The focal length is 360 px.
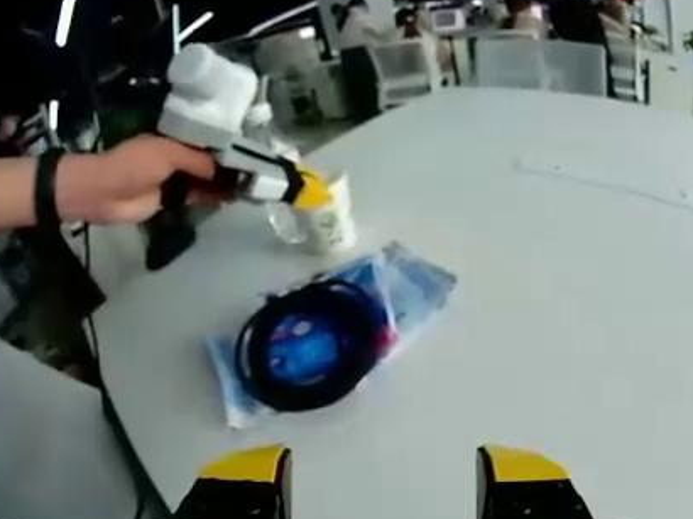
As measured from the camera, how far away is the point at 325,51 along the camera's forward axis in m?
3.904

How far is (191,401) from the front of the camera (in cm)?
28.3

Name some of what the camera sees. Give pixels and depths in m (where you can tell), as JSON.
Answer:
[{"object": "grey chair", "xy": [17, 469]}, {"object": "cup", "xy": [328, 215], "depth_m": 0.376}, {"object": "cable", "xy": [316, 342]}]

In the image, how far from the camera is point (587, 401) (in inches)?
7.26

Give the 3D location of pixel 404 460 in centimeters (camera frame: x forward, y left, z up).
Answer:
(19.6, -3.5, -12.5)

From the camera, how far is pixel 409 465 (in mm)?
192

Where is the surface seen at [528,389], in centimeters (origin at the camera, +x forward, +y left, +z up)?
(20.9, -12.3, -8.7)

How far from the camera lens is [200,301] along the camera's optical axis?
16.10 inches

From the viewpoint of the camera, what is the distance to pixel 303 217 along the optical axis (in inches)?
14.95

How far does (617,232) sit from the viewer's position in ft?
1.000

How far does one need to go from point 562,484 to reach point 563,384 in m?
0.169

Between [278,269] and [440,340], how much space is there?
8.62 inches

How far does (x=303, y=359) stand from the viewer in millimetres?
272

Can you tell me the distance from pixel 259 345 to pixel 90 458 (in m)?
0.211

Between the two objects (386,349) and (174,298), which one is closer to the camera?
(386,349)

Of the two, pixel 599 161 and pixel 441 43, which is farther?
pixel 441 43

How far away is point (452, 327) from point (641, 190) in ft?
1.155

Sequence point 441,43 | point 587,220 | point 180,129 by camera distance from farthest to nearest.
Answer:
point 441,43 → point 587,220 → point 180,129
